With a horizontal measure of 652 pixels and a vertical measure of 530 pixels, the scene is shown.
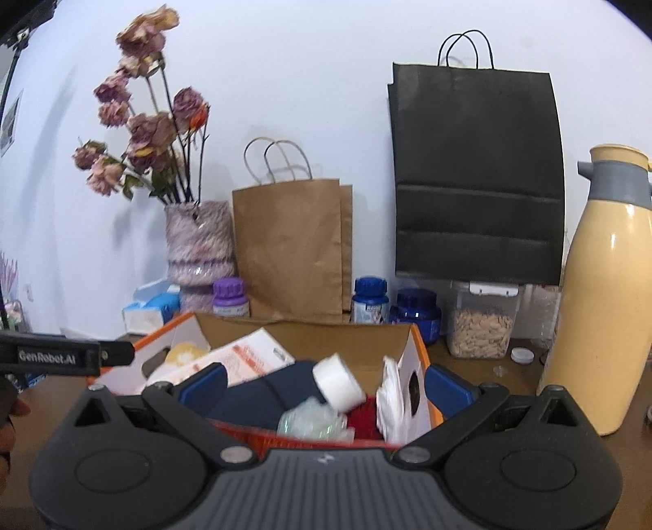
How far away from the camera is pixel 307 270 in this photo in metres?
0.489

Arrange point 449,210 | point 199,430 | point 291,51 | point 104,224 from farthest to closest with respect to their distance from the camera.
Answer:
point 104,224
point 291,51
point 449,210
point 199,430

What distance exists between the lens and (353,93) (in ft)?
1.530

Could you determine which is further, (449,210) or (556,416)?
(449,210)

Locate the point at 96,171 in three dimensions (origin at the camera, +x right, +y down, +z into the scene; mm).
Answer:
(-405, -216, 383)

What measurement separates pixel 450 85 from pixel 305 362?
0.433 m

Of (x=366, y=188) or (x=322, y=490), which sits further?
(x=366, y=188)

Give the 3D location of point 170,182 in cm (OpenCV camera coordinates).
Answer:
(-28.3, -20.2, 46.6)

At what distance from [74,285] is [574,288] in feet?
4.273

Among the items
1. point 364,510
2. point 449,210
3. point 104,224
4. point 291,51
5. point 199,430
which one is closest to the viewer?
point 364,510

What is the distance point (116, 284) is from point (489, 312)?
3.029 ft

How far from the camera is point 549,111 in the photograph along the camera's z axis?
0.285 meters

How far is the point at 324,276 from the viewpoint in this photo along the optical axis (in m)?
0.489

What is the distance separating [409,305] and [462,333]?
0.099 m

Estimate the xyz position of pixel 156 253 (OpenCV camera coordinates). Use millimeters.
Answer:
(-426, -101, 667)

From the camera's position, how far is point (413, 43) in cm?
40.5

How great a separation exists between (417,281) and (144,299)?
52.7cm

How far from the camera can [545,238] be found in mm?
344

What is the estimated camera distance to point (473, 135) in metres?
0.348

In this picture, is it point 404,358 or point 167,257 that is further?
point 167,257

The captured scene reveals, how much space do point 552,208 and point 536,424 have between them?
1.345 ft

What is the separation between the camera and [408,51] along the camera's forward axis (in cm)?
41.3

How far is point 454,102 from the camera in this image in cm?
34.6
